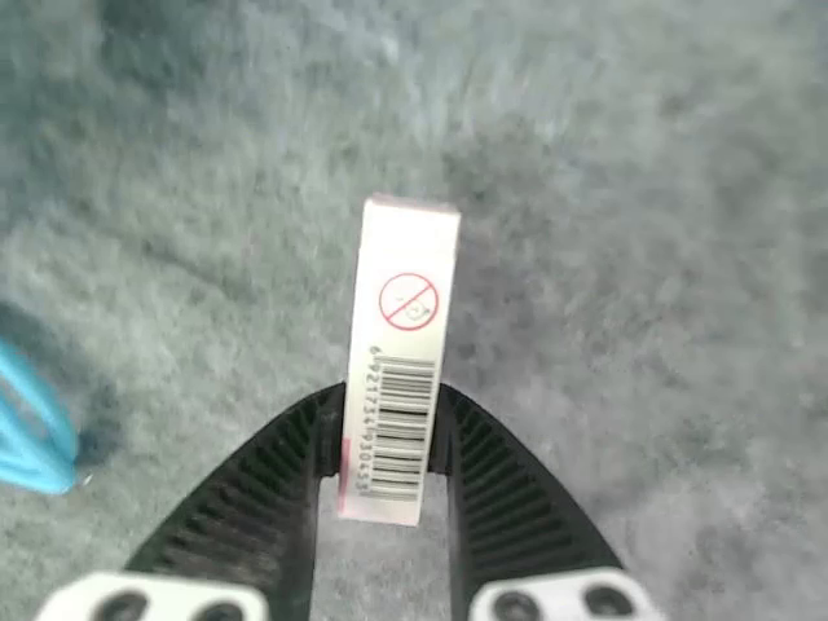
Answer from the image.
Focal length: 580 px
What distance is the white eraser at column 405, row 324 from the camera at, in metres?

~0.108m

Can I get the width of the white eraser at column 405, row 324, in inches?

~0.7in

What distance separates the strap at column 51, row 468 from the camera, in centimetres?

~14.6cm

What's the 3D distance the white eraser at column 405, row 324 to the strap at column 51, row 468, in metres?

~0.105m

